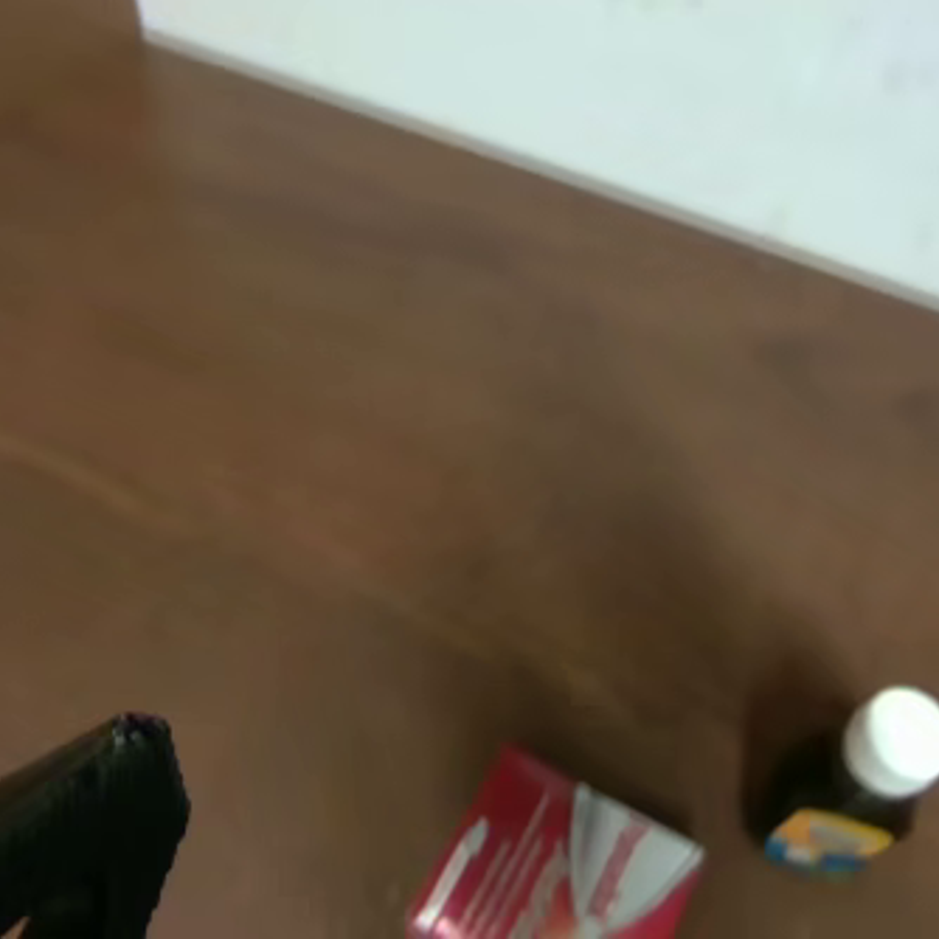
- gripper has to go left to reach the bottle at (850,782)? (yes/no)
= no
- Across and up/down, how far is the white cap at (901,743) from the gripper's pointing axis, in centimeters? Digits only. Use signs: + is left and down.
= [-10, 14]
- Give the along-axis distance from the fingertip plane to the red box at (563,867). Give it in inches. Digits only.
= 6
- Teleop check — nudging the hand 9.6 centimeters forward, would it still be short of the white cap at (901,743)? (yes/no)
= yes
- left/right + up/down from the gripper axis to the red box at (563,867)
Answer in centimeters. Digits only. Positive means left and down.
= [1, 21]
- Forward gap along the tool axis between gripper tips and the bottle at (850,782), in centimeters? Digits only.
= 15
